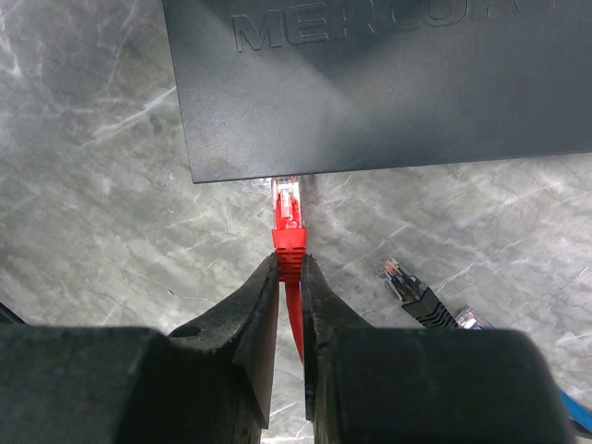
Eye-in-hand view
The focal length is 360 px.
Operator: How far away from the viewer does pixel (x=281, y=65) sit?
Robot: Its depth is about 0.124 metres.
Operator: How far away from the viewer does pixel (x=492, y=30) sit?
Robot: Its depth is about 0.112 metres.
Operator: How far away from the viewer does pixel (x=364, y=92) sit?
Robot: Its depth is about 0.123 metres.
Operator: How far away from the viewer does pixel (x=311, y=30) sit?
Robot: Its depth is about 0.120 metres.
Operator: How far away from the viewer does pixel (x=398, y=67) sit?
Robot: Its depth is about 0.120 metres.
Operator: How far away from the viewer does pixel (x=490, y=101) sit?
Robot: Its depth is about 0.118 metres.
